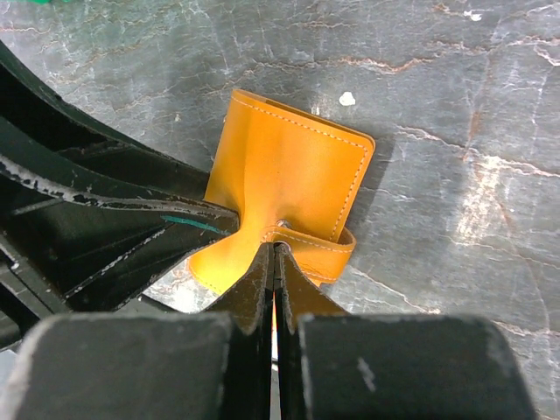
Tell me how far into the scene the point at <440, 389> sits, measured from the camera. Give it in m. 0.030 m
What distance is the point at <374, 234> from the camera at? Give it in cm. 16.3 cm
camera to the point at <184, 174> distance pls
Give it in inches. 6.8 in
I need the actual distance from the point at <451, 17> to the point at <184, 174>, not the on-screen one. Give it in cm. 13.5 cm
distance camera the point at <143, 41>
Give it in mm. 197 mm
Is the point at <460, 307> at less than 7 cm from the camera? nope
